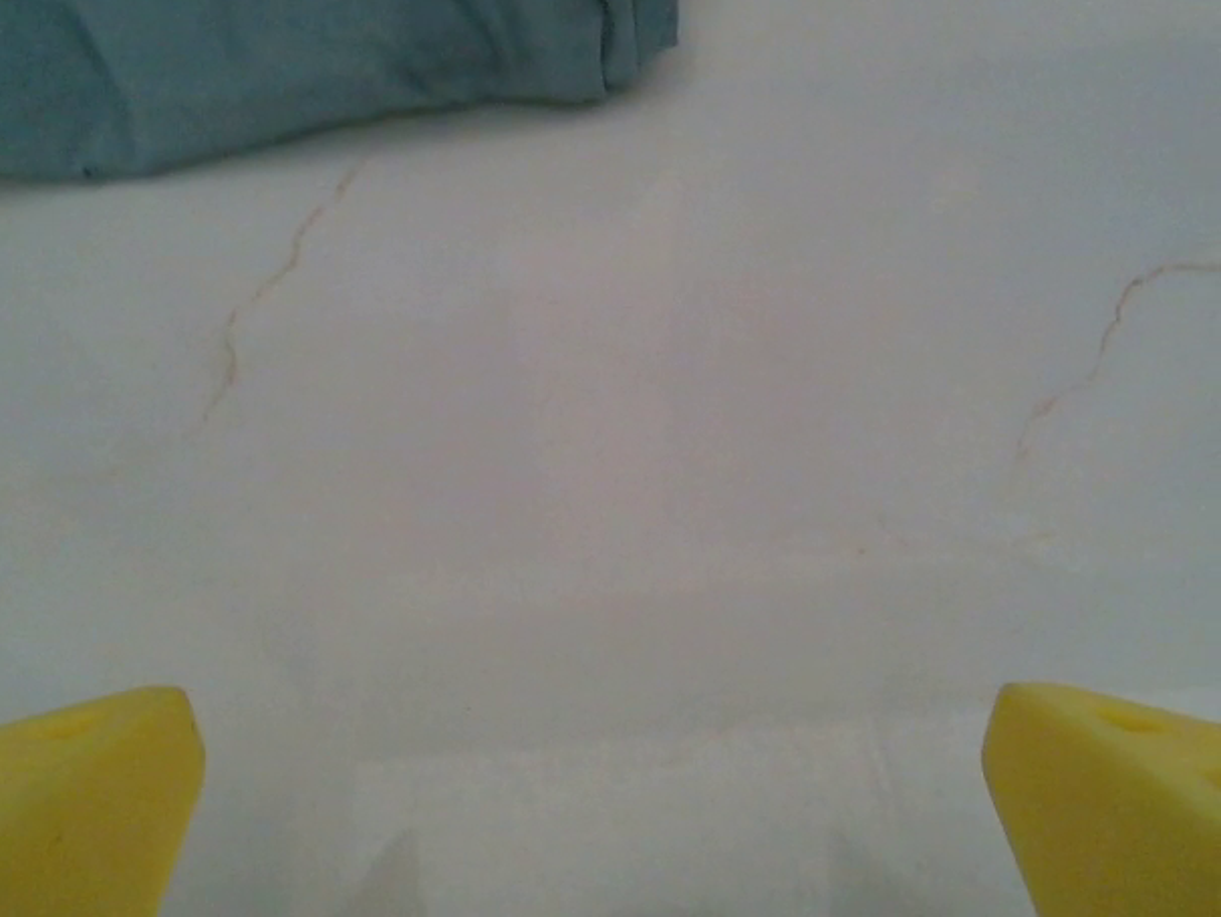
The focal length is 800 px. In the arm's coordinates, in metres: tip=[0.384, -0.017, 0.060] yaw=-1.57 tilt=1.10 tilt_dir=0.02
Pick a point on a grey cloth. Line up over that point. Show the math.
Grey cloth: pixel (81, 61)
Spot straight below the gripper: (603, 809)
Gap right in the picture ≈ -0.139 m
Gap up in the picture ≈ 0.186 m
Picture right, in the arm's axes = (cos(yaw), sin(yaw)) = (cos(-1.57), sin(-1.57)) = (0.001, -1.000)
Picture up, in the arm's axes = (-sin(yaw), cos(yaw)) = (1.000, 0.001)
Move = gap right · picture right + gap up · picture up = -0.139 · (0.001, -1.000) + 0.186 · (1.000, 0.001) = (0.186, 0.139) m
Goal = tip + move = (0.384, -0.017) + (0.186, 0.139) = (0.570, 0.122) m
Length of the move = √(0.186² + 0.139²) = 0.232 m
Already lined up (within 0.02 m)? 0.232 ≥ 0.02, so no
